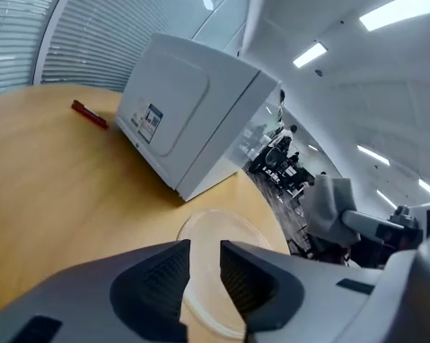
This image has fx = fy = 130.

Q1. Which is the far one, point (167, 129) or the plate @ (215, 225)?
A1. The plate @ (215, 225)

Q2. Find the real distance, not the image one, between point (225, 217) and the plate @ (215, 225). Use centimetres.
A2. Approx. 4.5 cm

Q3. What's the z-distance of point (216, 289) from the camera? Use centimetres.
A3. Approx. 15.7 cm

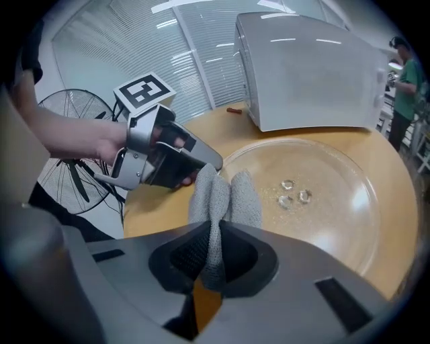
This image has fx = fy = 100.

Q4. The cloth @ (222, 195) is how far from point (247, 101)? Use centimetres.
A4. Approx. 33.1 cm

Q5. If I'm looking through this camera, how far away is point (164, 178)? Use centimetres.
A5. Approx. 16.2 cm

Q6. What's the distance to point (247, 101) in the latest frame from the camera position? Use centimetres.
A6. Approx. 29.0 cm

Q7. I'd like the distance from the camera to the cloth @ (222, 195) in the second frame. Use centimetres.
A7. Approx. 10.9 cm

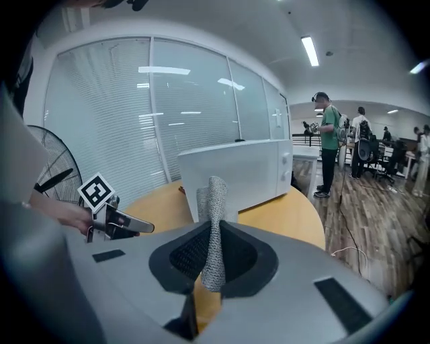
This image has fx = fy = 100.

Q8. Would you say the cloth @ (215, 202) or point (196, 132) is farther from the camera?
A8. Point (196, 132)

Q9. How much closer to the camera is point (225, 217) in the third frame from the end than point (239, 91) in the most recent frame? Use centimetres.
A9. 100.7 cm

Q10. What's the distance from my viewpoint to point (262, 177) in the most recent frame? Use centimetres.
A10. Approx. 35.5 cm

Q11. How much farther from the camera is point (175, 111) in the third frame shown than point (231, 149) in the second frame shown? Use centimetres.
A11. 61.0 cm

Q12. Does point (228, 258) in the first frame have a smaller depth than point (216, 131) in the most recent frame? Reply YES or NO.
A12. YES

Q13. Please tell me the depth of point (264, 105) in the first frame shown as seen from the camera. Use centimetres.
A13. Approx. 16.7 cm

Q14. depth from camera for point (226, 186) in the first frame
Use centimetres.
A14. Approx. 43.5 cm

